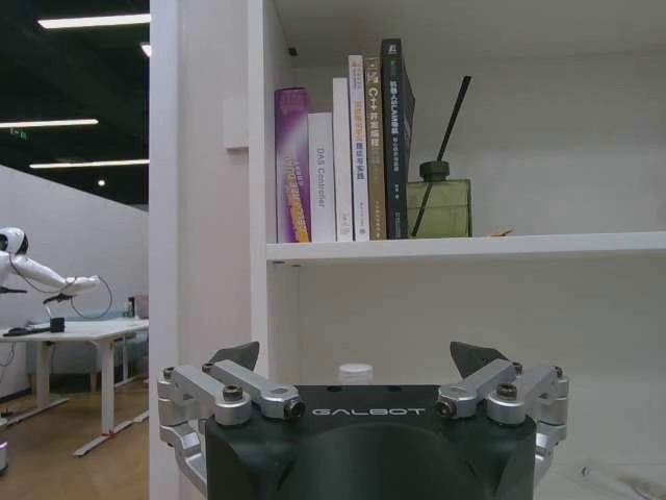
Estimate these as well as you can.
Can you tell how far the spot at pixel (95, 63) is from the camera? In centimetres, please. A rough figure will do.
About 472 cm.
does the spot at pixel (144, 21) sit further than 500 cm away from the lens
No.
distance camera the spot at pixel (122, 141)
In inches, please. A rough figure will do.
About 244 in.
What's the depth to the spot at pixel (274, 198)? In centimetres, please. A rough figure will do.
About 50 cm.
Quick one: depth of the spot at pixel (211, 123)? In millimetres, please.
About 730 mm.
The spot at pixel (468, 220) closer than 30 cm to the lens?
No.
